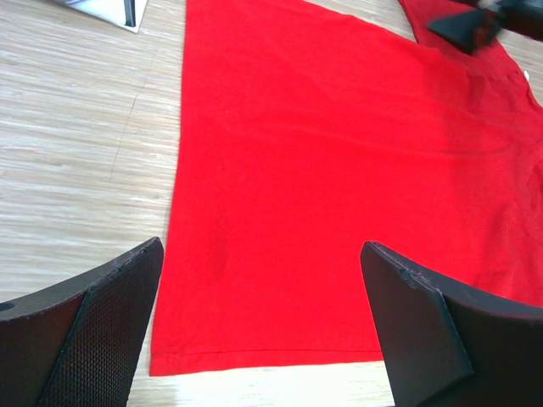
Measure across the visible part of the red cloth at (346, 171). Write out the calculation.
True span ≈ 46.5 cm
Opposite edges: (346, 16), (346, 361)
Apparent span = 361 - 16 = 345 px
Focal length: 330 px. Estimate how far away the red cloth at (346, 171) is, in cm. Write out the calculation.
Distance from the camera = focal length · true span / apparent span = 330 · 46.5 / 345 = 44.5 cm
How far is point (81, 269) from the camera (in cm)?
32.5
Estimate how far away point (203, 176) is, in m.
0.376
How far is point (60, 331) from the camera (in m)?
0.074
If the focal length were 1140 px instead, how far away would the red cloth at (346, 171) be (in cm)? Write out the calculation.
Distance from the camera = focal length · true span / apparent span = 1140 · 46.5 / 345 = 153.7 cm
